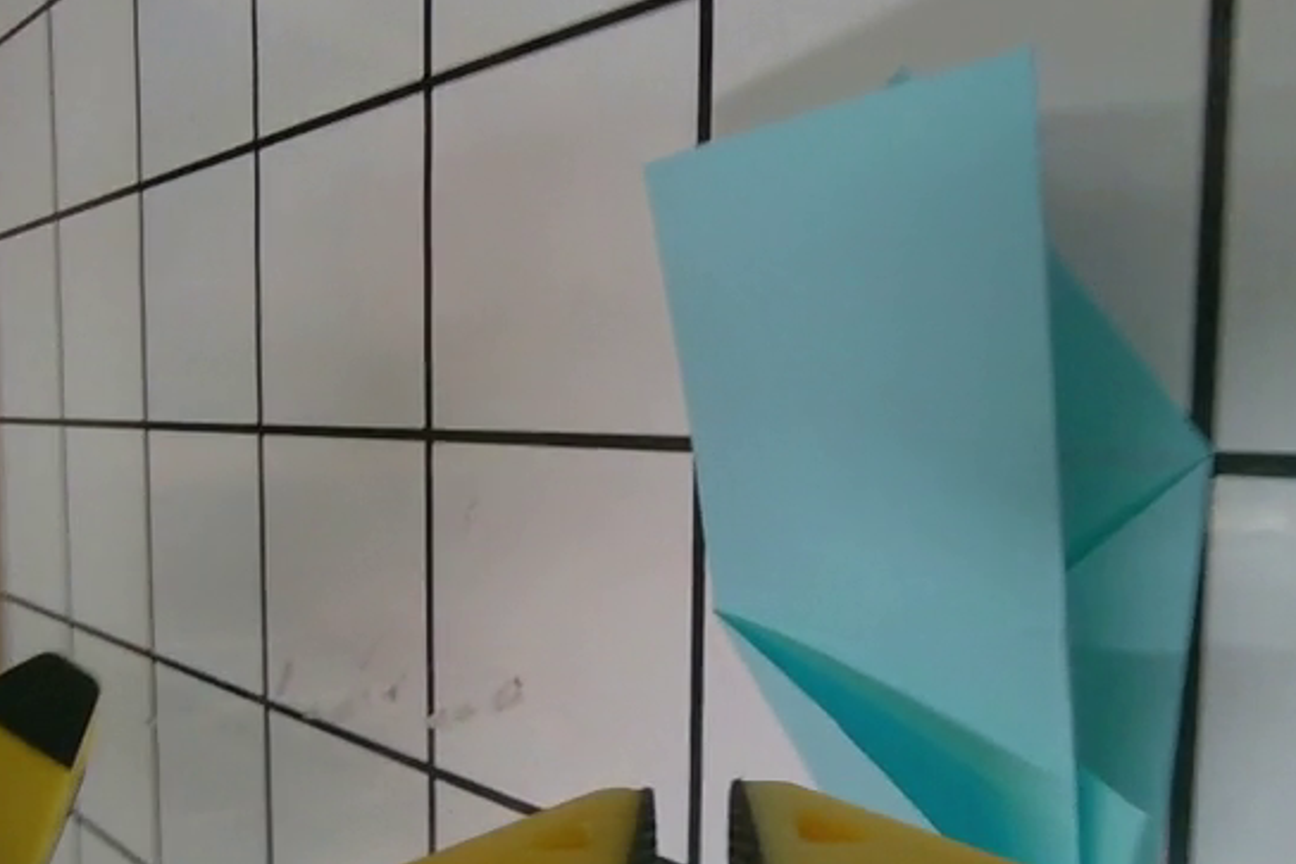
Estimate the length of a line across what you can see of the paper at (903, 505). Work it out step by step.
Physical size ≈ 9.2 cm
Edges: (707, 537), (1206, 457)
Size in the image = √((1206 − 707)² + (537 − 457)²) = 505 px
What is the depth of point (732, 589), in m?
0.194
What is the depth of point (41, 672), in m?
0.217
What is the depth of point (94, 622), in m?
0.451
